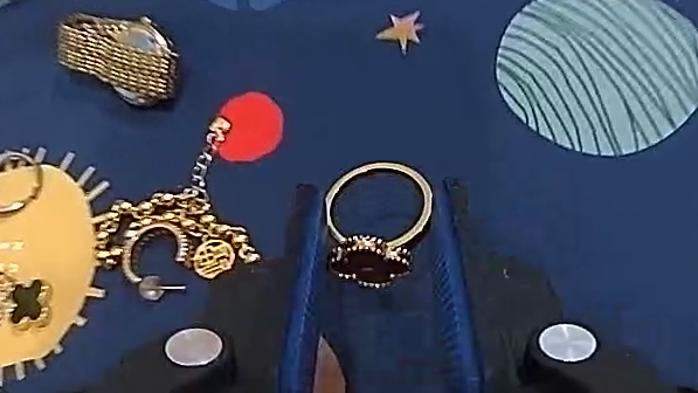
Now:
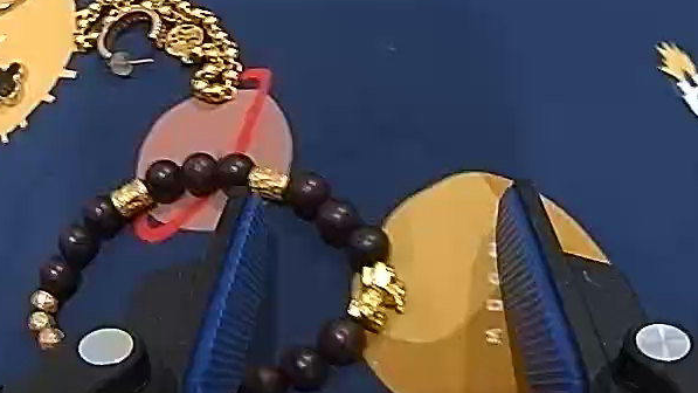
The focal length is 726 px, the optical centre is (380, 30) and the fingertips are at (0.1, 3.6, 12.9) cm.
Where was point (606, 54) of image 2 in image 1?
[659, 266]
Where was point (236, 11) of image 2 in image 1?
[265, 227]
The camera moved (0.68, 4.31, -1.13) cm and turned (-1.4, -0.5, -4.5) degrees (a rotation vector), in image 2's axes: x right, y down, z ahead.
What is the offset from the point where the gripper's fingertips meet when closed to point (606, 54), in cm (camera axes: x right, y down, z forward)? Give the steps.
Match in image 1: (659, 266)
Lens distortion: too large to triangulate
Estimated depth ≈ 14.4 cm
Right of the camera = (x − centre x) × depth / focal length = (606 − 380) × 14.4 / 726 = 4.5 cm
Down from the camera = (y − centre y) × depth / focal length = (54 − 30) × 14.4 / 726 = 0.5 cm
Offset = (right, down, depth) − fingertips = (4.5, 0.5, 14.4) − (0.1, 3.6, 12.9) = (4.4, -3.1, 1.5) cm
Between the fingers? no
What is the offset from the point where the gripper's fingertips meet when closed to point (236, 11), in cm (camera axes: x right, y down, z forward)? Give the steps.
Match in image 1: (265, 227)
Lens distortion: small
Without the rotation = (265, 227) rotated by (1.4, 0.5, 4.5) degrees = (258, 199)
Parallax in y = 199 − 11 = 188 px
Pixels from centre = 199 − 30 = 169 px
Depth = (focal length × move down − pixels from centre × move ahead) / parallax = (726 × 4.31 − 169 × (-1.13)) / 188 = (3129.06 − (-190.97)) / 188 = 3320.03 / 188 = 17.7 cm
Right of the camera = (x − centre x) × depth / focal length = (236 − 380) × 17.7 / 726 = -3.5 cm
Down from the camera = (y − centre y) × depth / focal length = (11 − 30) × 17.7 / 726 = -0.5 cm
Offset = (right, down, depth) − fingertips = (-3.5, -0.5, 17.7) − (0.1, 3.6, 12.9) = (-3.6, -4.1, 4.8) cm
Between the fingers? no
